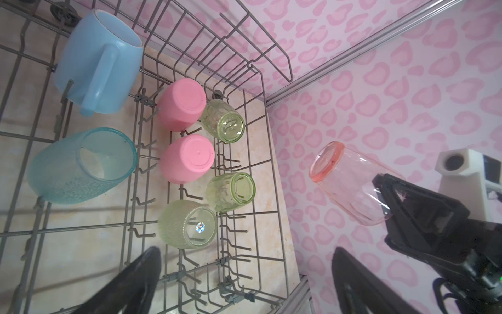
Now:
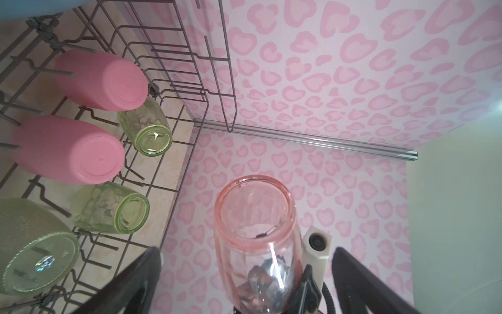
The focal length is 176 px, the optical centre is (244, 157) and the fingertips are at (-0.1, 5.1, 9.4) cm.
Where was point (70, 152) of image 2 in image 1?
[180, 156]
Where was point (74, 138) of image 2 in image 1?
[178, 147]
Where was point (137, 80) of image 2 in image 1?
[194, 88]
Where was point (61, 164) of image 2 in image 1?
[181, 166]
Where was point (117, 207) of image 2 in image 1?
[229, 187]
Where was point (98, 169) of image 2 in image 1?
[201, 160]
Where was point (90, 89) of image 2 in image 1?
[173, 114]
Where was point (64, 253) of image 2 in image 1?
[207, 220]
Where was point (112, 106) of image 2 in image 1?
[189, 116]
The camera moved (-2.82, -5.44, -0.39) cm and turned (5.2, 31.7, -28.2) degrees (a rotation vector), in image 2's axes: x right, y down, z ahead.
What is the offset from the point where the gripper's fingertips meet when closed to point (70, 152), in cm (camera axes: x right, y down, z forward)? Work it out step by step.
Same point in image 1: (180, 156)
Lens distortion: small
Corrected for the turn = (180, 156) rotated by (-5.2, -31.7, 28.2) degrees = (38, 99)
Shift in y = 99 - 152 = -53 px
Pixels from centre = 99 - 157 = -58 px
Depth = (focal length * move down - pixels from centre * move ahead) / shift = (176 * (-5.44) - (-58) * (-0.39)) / (-53) = (-957.44 - 22.62) / (-53) = -980.06 / (-53) = 18.5 cm
Right of the camera: about -18.4 cm
Down from the camera: about -0.4 cm
From the fingertips = (right, down, depth) - fingertips = (-18.4, -0.4, 18.5) - (-0.1, 5.1, 9.4) = (-18.3, -5.5, 9.1) cm
Is that point where the fingertips would close? no
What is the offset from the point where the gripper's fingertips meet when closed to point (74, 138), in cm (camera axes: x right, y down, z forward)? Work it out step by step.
Same point in image 1: (178, 147)
Lens distortion: small
Corrected for the turn = (178, 147) rotated by (-5.2, -31.7, 28.2) degrees = (43, 86)
Shift in y = 86 - 138 = -52 px
Pixels from centre = 86 - 157 = -71 px
Depth = (focal length * move down - pixels from centre * move ahead) / shift = (176 * (-5.44) - (-71) * (-0.39)) / (-52) = (-957.44 - 27.69) / (-52) = -985.13 / (-52) = 18.9 cm
Right of the camera = (x - centre x) * depth / focal length = (74 - 244) * 18.9 / 176 = -18.3 cm
Down from the camera = (y - centre y) * depth / focal length = (138 - 157) * 18.9 / 176 = -2.0 cm
From the fingertips = (right, down, depth) - fingertips = (-18.3, -2.0, 18.9) - (-0.1, 5.1, 9.4) = (-18.2, -7.1, 9.5) cm
Is that point where the fingertips would close? no
